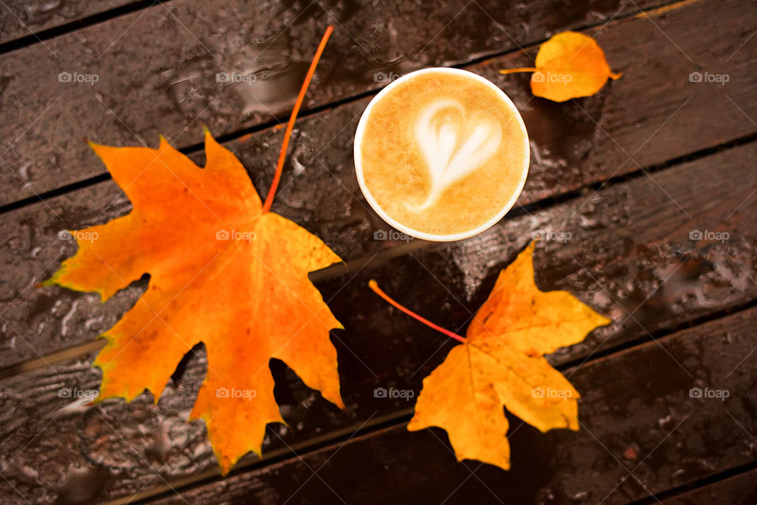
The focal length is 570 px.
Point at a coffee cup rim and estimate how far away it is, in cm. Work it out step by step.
Location: (408, 228)
Endpoints: (354, 140), (526, 177)
Size in the image = √((526 - 354)² + (177 - 140)²) = 176 px
Physical size ≈ 8.6 cm
Depth = focal length · physical size / size in the image = 570 · 8.6 / 176 = 27.9 cm
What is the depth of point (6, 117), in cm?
31.6
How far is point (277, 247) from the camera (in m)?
0.289
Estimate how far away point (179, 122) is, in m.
0.315
